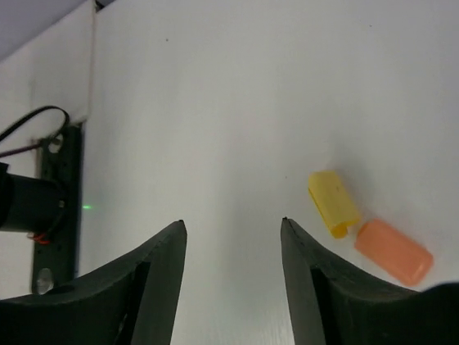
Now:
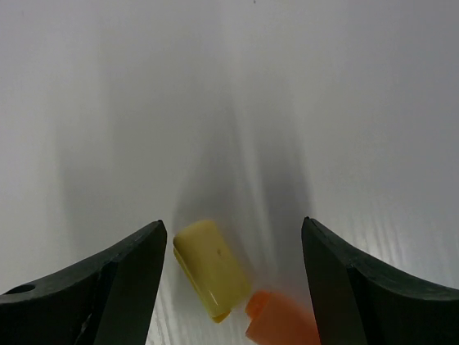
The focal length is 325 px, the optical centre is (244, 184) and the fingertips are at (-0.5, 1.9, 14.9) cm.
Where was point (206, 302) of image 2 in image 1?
[327, 223]
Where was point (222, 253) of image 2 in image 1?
[340, 189]
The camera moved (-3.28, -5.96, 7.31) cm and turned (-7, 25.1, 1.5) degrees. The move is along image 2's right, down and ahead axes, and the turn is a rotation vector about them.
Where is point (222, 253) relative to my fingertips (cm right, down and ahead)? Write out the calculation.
Match in image 1: (340, 189)
Lens distortion: small
Without the rotation = (340, 189) rotated by (7, -25.1, -1.5) degrees = (194, 148)
Parallax in y = 148 − 253 = -105 px
Pixels from centre = 148 − 184 = -36 px
Depth = (focal length × move down − pixels from centre × move ahead) ÷ parallax = (325 × (-5.96) − (-36) × 7.31) ÷ (-105) = (-1937 − (-263.16)) ÷ (-105) = -1673.84 ÷ (-105) = 15.9 cm
Right of the camera = (x − centre x) × depth ÷ focal length = (222 − 244) × 15.9 ÷ 325 = -1.1 cm
Down from the camera = (y − centre y) × depth ÷ focal length = (253 − 184) × 15.9 ÷ 325 = 3.4 cm
Offset = (right, down, depth) − fingertips = (-1.1, 3.4, 15.9) − (-0.5, 1.9, 14.9) = (-0.6, 1.5, 1.0) cm
Between the fingers? maybe
